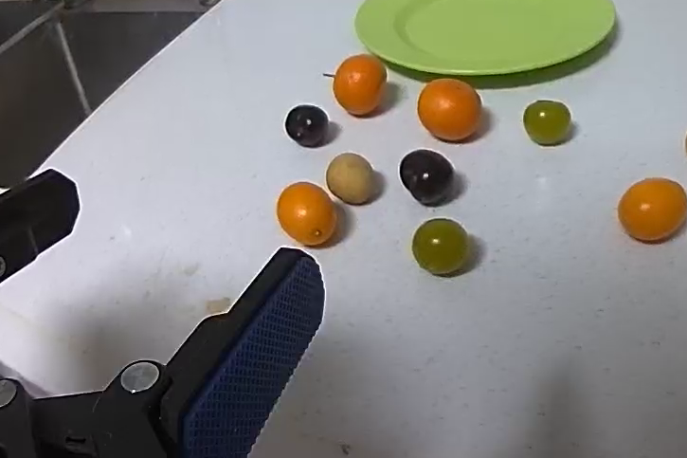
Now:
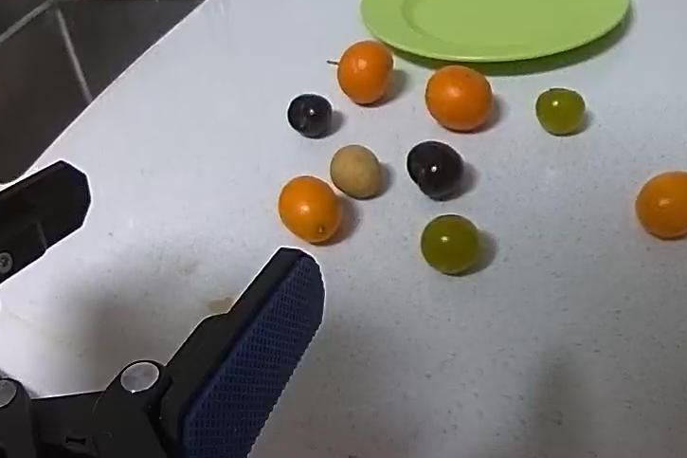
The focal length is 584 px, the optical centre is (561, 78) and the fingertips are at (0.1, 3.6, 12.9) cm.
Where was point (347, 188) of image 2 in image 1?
[342, 194]
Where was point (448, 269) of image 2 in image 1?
[438, 271]
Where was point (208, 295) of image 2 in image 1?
[208, 296]
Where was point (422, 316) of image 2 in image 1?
[411, 314]
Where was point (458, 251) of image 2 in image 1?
[447, 253]
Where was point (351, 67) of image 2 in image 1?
[346, 80]
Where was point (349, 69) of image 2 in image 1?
[344, 81]
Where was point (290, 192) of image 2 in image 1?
[288, 197]
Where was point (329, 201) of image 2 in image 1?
[325, 206]
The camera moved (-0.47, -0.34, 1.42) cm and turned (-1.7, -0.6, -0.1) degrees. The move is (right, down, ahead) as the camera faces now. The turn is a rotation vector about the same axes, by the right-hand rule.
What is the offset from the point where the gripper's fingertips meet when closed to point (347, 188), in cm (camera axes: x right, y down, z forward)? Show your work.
In image 1: (342, 194)
Lens distortion: too large to triangulate
Depth by eye ≈ 28.5 cm
Right of the camera ≈ -11.1 cm
Down from the camera ≈ 5.7 cm
From the fingertips = (right, down, depth) − fingertips = (-11.1, 5.7, 28.5) − (0.1, 3.6, 12.9) = (-11.2, 2.1, 15.6) cm
If I closed now, would that point be between the fingertips? no
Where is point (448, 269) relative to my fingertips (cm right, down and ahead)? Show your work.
In image 1: (438, 271)
Lens distortion: small
Corrected for the turn = (438, 271) rotated by (1.7, 0.6, 0.1) degrees = (445, 251)
Shift in y = 251 − 269 = -18 px
Pixels from centre = 251 − 78 = 173 px
Depth = (focal length × move down − pixels from centre × move ahead) ÷ shift = (584 × (-0.34) − 173 × 1.42) ÷ (-18) = (-198.56 − 245.66) ÷ (-18) = -444.22 ÷ (-18) = 24.7 cm
Right of the camera ≈ -5.0 cm
Down from the camera ≈ 8.5 cm
From the fingertips = (right, down, depth) − fingertips = (-5.0, 8.5, 24.7) − (0.1, 3.6, 12.9) = (-5.1, 4.9, 11.8) cm
If I closed now, would that point be between the fingertips? no
